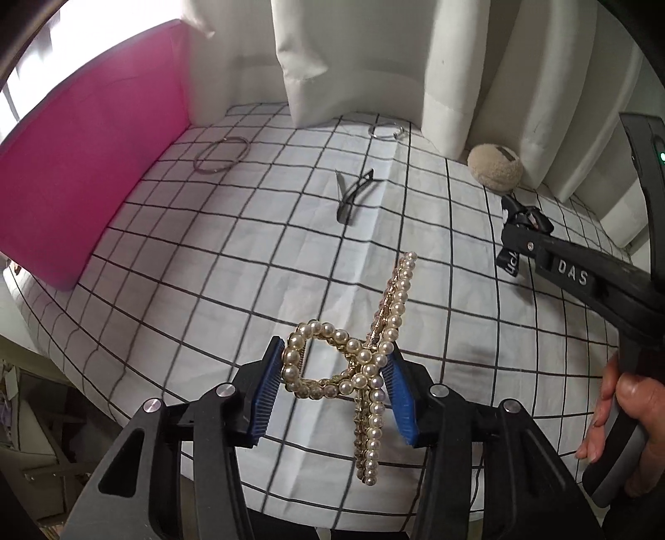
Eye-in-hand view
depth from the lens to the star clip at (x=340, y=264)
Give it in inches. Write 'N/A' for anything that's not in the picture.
N/A
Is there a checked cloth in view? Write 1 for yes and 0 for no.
1
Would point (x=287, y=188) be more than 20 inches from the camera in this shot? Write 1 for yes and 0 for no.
0
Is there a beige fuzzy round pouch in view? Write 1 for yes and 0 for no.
1
